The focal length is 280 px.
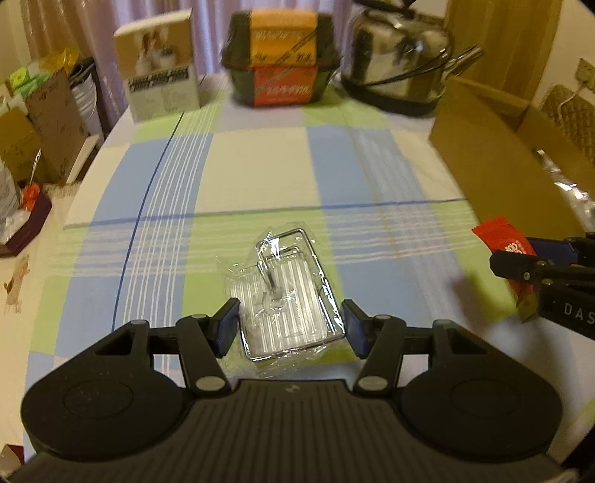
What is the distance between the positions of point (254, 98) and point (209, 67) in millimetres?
1118

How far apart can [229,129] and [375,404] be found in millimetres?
433

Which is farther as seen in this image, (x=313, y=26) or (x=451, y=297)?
(x=313, y=26)

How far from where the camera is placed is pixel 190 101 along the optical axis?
437 millimetres

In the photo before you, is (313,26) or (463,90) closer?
(463,90)

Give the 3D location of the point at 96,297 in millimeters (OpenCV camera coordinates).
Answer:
(-204, 63, 231)

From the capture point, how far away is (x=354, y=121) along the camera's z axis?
443 millimetres

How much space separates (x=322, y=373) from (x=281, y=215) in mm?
175

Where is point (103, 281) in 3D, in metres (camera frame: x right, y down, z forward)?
(-0.202, 0.048, 0.243)

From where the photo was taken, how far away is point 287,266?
0.498ft

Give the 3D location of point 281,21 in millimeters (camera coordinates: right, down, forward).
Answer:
(-16, -328, 328)

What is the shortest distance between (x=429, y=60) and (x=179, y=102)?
1.518 ft

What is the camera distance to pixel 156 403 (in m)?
0.05

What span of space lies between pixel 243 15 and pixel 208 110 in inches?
7.37

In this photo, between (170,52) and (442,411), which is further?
(170,52)

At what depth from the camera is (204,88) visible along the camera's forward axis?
20.20 inches

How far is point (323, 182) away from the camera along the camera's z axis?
0.34 m

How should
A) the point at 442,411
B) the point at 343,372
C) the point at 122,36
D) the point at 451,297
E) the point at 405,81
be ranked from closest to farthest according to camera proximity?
1. the point at 442,411
2. the point at 343,372
3. the point at 451,297
4. the point at 122,36
5. the point at 405,81

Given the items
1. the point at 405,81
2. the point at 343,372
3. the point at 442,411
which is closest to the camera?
the point at 442,411

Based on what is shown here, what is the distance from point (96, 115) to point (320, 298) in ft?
5.20

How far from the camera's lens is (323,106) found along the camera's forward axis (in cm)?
47.0

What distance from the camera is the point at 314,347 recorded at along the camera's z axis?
0.13m

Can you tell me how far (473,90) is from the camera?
1.081 feet
